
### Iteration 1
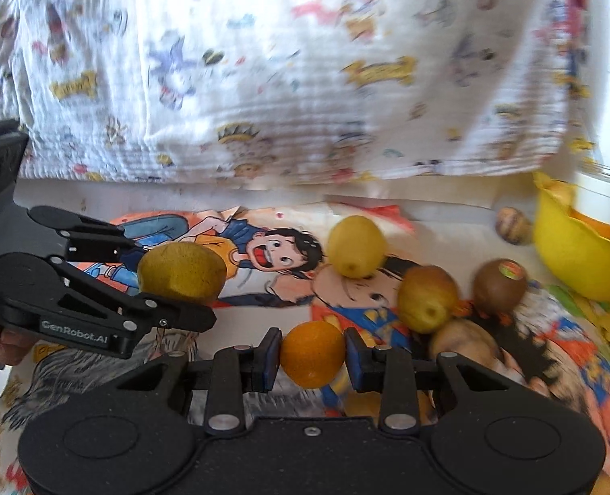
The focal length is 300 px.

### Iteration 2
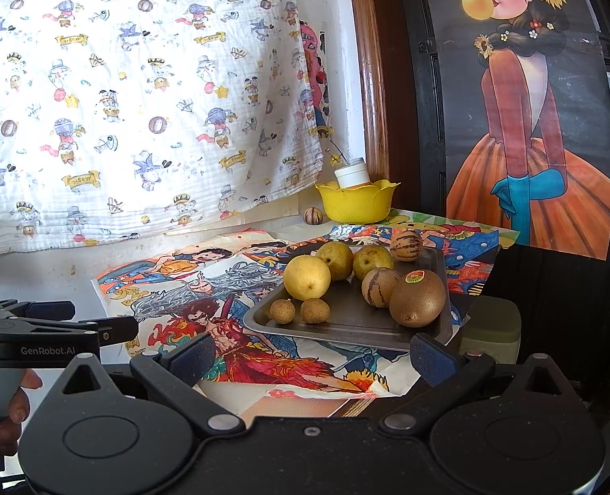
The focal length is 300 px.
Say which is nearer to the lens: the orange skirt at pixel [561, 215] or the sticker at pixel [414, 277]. sticker
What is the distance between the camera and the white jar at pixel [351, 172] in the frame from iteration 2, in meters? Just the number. 0.712
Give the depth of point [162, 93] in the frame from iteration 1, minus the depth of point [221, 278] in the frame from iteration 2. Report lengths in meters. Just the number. -0.218
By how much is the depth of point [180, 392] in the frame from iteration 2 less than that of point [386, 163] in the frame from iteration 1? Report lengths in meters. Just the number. 0.245
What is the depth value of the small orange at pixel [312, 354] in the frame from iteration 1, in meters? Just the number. 0.125
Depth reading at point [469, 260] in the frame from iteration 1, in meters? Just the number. 0.314
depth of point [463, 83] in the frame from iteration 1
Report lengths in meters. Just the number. 0.265
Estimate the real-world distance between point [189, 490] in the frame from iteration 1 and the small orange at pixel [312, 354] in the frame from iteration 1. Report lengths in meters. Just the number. 0.094
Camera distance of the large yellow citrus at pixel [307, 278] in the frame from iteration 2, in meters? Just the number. 0.335
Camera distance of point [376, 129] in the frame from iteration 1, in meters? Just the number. 0.264
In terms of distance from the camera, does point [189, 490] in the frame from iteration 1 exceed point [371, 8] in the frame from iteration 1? no
